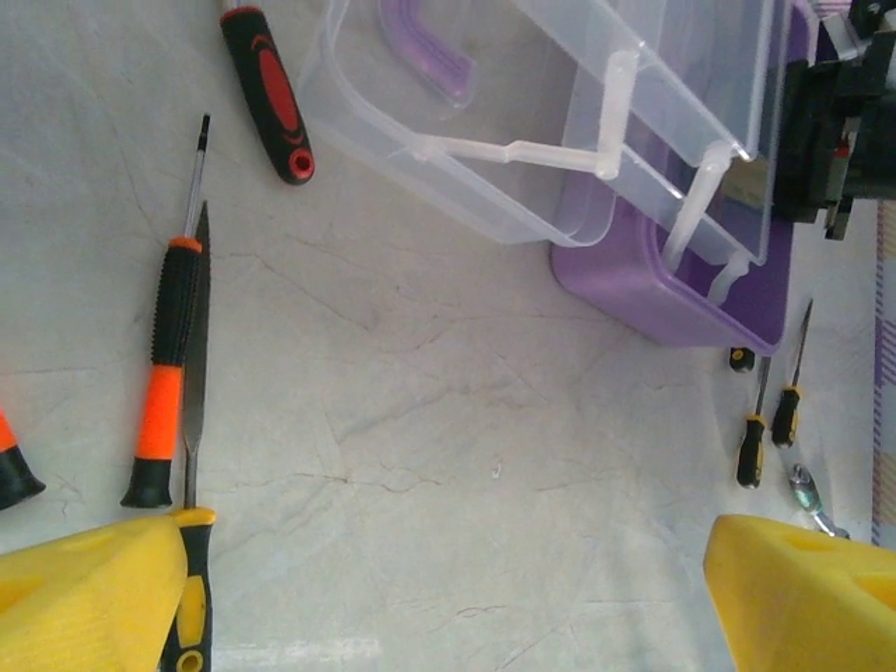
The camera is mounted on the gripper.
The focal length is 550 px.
If this photo were mirrored top-to-bottom, would the black-and-yellow screwdriver at pixel 751,454 appear on the left or right of the orange-and-black screwdriver at pixel 175,300? Answer: right
If the orange-and-black screwdriver at pixel 175,300 were nudged slightly rightward in the image, would it get farther sideways from the black-and-yellow screwdriver at pixel 751,454? Answer: no
